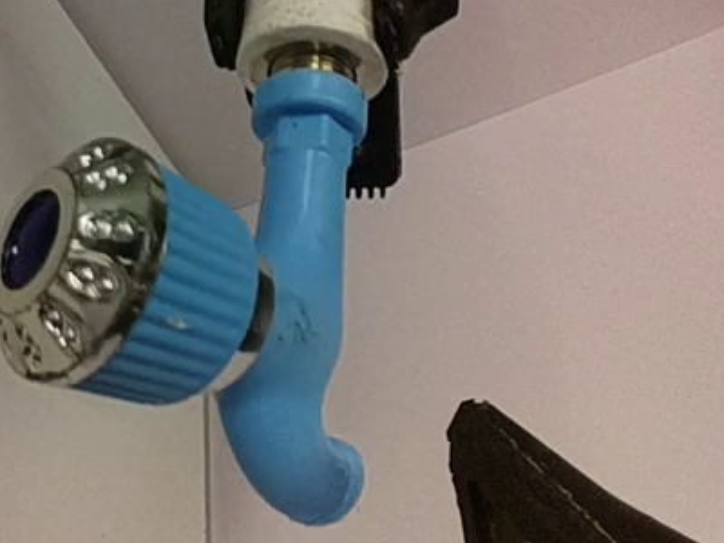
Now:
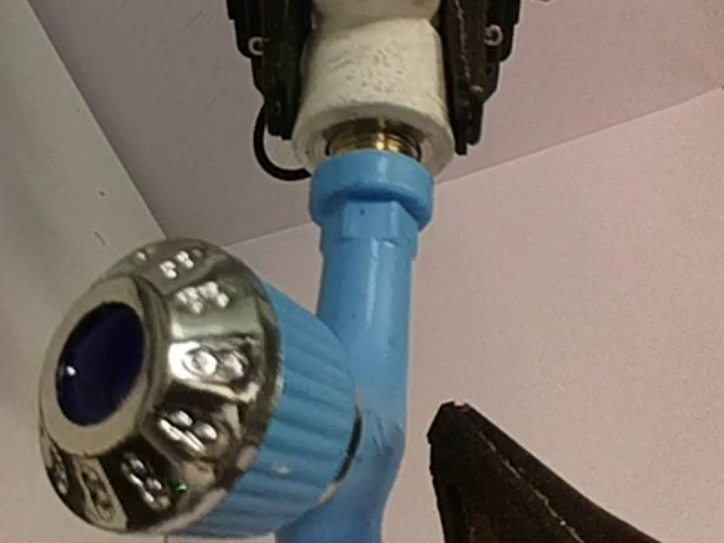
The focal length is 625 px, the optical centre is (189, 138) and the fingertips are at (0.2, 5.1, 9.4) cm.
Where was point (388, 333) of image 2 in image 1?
[319, 233]
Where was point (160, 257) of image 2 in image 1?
[81, 153]
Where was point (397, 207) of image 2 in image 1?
[327, 119]
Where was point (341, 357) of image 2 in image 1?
[241, 235]
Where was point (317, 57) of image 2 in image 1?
out of view
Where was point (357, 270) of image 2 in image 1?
[291, 177]
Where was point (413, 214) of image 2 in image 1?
[346, 126]
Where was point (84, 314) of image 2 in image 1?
[23, 203]
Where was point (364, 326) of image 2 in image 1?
[296, 226]
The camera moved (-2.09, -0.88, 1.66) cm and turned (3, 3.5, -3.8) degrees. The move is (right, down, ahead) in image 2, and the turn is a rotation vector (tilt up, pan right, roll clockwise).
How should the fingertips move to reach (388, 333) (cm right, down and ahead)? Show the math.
Same point in image 1: (319, 233)
Lens distortion: too large to triangulate
Depth ≈ 10.2 cm
Right of the camera ≈ 3.5 cm
Down from the camera ≈ 3.4 cm
From the fingertips = (right, down, depth) - fingertips = (3.5, 3.4, 10.2) - (0.2, 5.1, 9.4) = (3.3, -1.7, 0.8) cm
Between the fingers? maybe
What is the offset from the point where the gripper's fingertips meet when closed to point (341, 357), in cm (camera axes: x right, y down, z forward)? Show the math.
Same point in image 1: (241, 235)
Lens distortion: large, but it mostly cancels out here
Corrected for the turn = (241, 235) rotated by (-3, -3.5, 3.8) degrees = (195, 270)
Disparity in x = 195 - 341 = -146 px
Pixels from centre = 195 - 189 = 6 px
Depth = (focal length × move right - pixels from centre × move ahead) / disparity = (625 × (-2.09) - 6 × 1.66) / (-146) = (-1306.25 - 9.96) / (-146) = -1316.21 / (-146) = 9.0 cm
Right of the camera ≈ 2.3 cm
Down from the camera ≈ 3.4 cm
From the fingertips = (right, down, depth) - fingertips = (2.3, 3.4, 9.0) - (0.2, 5.1, 9.4) = (2.1, -1.7, -0.4) cm
Between the fingers? maybe
